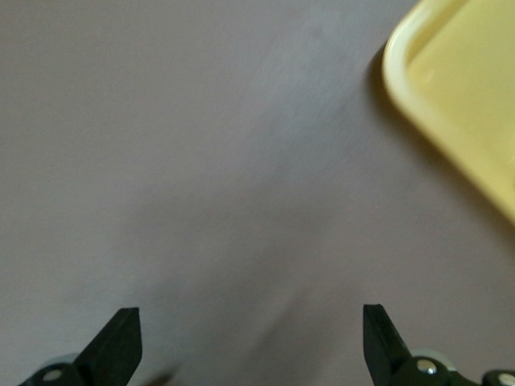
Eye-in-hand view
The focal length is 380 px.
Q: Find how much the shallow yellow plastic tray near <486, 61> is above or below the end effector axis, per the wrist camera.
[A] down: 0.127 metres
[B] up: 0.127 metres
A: [B] up: 0.127 metres
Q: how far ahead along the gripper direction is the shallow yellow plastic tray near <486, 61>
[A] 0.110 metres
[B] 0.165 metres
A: [A] 0.110 metres
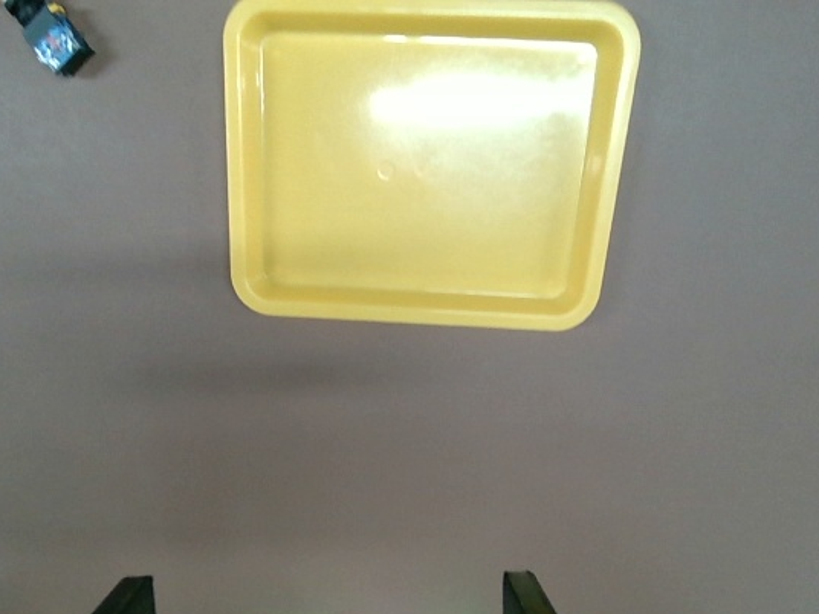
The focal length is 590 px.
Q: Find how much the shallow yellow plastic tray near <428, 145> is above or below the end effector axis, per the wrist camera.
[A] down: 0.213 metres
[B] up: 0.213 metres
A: [B] up: 0.213 metres
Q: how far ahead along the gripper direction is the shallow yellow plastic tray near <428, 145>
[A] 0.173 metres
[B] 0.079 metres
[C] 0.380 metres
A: [C] 0.380 metres
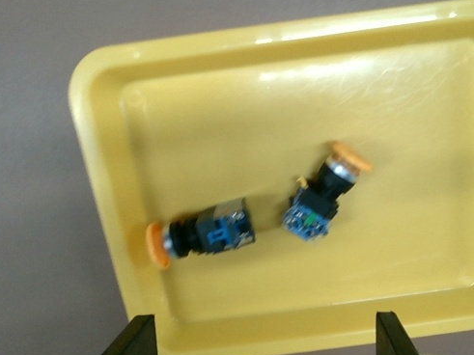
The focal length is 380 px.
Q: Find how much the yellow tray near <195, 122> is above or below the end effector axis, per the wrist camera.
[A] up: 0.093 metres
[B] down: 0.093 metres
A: [A] up: 0.093 metres
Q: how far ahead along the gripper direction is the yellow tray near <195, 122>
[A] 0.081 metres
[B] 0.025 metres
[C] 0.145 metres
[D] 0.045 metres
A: [C] 0.145 metres
